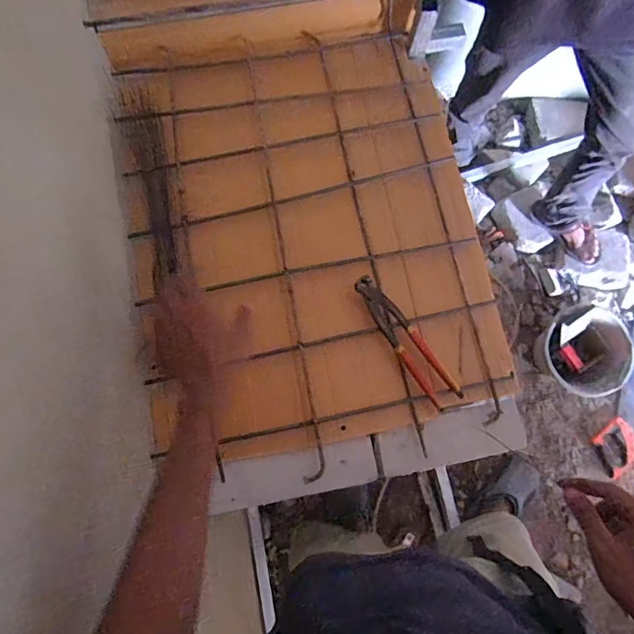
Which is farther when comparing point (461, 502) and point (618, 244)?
point (618, 244)

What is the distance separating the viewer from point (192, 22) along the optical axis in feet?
2.59

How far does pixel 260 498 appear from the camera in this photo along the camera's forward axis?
26.39 inches

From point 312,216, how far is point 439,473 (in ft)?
3.04

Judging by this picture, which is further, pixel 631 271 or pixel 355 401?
pixel 631 271

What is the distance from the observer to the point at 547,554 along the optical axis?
1.26 meters

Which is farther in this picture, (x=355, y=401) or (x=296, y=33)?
(x=296, y=33)

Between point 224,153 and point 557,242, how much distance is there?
1191 millimetres

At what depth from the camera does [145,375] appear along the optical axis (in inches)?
25.22

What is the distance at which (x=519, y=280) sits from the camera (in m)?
1.53

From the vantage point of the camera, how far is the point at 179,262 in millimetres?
719

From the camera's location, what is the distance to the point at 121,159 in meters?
0.74

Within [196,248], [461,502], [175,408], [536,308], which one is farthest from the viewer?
[536,308]

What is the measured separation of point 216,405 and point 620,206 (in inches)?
62.83

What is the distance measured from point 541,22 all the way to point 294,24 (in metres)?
0.49

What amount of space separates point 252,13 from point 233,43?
57 millimetres

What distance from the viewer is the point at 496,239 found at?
1.59 meters

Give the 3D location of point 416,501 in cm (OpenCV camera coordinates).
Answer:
(28.4, 52.8, 134.3)

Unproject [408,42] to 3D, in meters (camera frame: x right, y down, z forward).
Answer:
(0.163, -0.491, 0.838)

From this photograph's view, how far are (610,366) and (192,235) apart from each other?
125.7 centimetres

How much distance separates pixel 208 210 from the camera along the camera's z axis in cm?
74.8

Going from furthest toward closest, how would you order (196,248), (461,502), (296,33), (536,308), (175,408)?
(536,308), (461,502), (296,33), (196,248), (175,408)

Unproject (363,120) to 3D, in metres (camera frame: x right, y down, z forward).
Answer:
(0.079, -0.335, 0.801)
